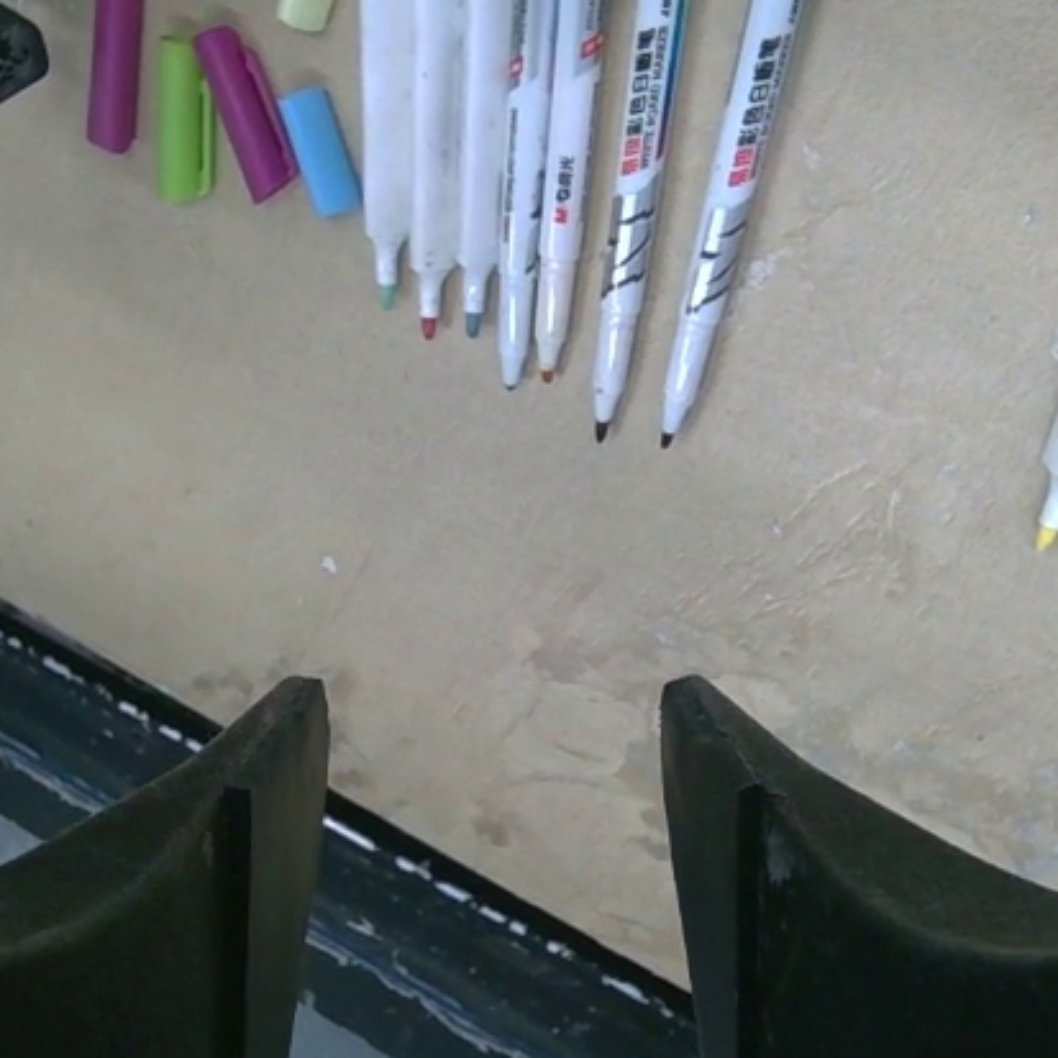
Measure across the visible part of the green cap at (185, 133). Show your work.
Real size ≈ 4.0 cm
Endpoints: (185, 39), (185, 201)
Size in pixels = 201 - 39 = 162 px
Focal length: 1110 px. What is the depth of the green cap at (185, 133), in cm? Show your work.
Distance from the camera = focal length · real size / size in pixels = 1110 · 4.0 / 162 = 27.4 cm
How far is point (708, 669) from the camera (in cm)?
31.0
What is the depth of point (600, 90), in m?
0.25
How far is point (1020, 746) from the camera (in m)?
0.28
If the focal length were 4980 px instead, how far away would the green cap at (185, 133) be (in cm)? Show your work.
Distance from the camera = focal length · real size / size in pixels = 4980 · 4.0 / 162 = 123.0 cm
